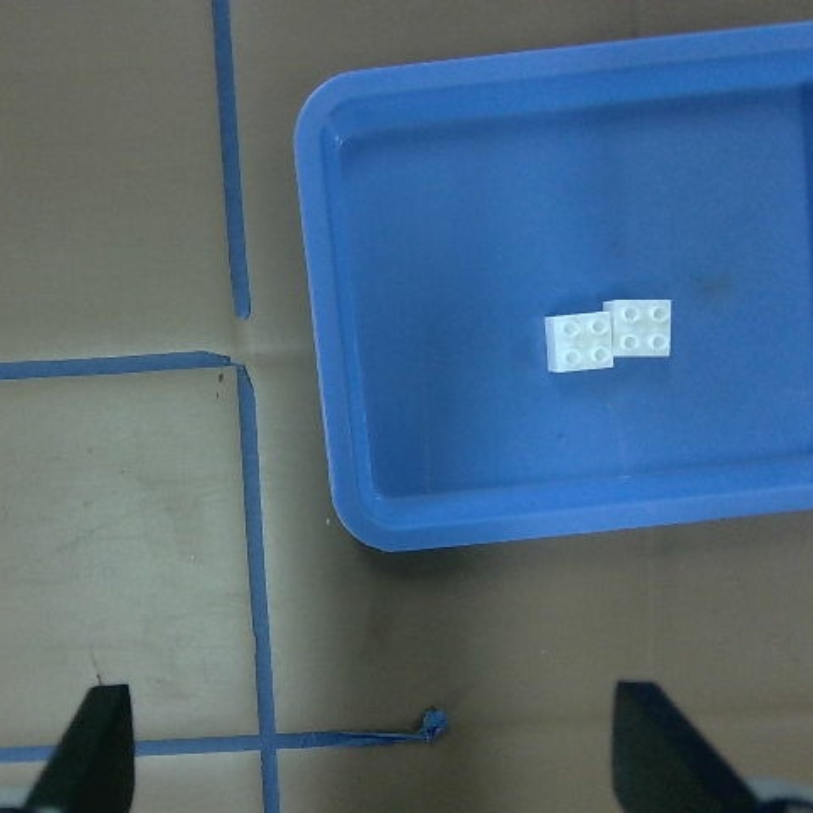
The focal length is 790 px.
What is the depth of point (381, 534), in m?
0.450
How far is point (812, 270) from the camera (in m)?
0.459
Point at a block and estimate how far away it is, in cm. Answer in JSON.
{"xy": [576, 337], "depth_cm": 44.6}
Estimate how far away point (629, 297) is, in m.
0.462
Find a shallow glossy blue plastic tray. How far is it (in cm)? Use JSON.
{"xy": [486, 195], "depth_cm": 45.8}
